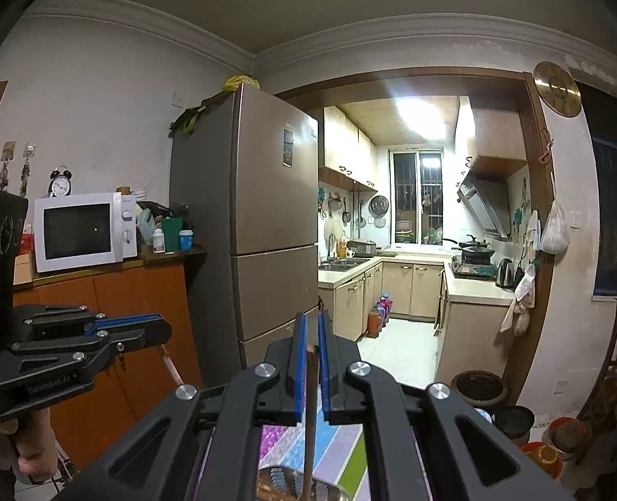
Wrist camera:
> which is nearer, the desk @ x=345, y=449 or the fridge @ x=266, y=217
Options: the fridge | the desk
the desk
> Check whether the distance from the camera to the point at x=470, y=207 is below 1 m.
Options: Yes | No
No
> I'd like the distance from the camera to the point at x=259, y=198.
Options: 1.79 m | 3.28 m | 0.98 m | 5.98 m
0.98 m
